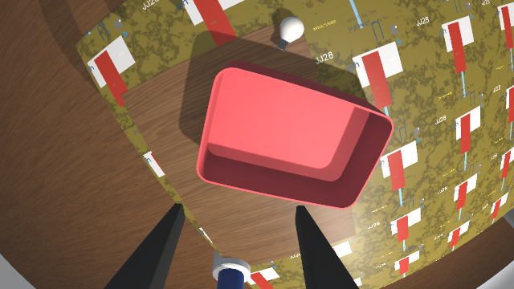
What distance along the pointing axis separates the jaws from the bulb @ (290, 31) (millimeters)? Leave out the unit.
=> 206
Give me the side offset to the bulb @ (290, 31), measured from the fingertips. Answer in millimeters. Leave out the unit. Count right as positive.
=> 52
how far is the point at (389, 54) off the gripper centerline, left or right (millimeters)? Leave out the unit. Positive means right.
=> 214
What's the left-right separation from the fingertips to the bin @ (289, 137) (millimeters)? Leave out the unit. Positive means right.
=> 60
